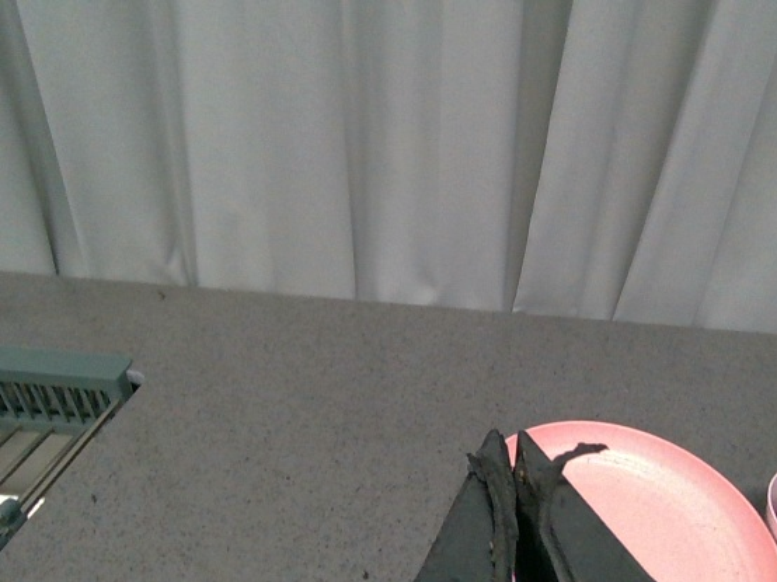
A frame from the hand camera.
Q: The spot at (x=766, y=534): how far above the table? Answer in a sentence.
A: It's 3.3 centimeters up.
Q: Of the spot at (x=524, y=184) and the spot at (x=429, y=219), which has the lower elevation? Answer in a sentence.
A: It's the spot at (x=429, y=219).
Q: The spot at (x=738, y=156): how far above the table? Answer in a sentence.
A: Its height is 21.7 centimeters.
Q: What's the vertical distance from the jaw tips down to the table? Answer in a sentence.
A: The drop is 28.4 centimeters.
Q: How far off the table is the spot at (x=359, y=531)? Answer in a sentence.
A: It's 0.0 centimeters up.
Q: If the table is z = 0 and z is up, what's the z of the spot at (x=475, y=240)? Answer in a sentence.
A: Its height is 9.3 centimeters.
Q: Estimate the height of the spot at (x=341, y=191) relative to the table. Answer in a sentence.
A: It's 14.4 centimeters up.
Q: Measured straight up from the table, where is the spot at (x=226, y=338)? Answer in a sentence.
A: Its height is 0.0 centimeters.
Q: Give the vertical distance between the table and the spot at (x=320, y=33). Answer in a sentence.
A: It's 30.9 centimeters up.
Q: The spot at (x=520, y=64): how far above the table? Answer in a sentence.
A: Its height is 28.9 centimeters.
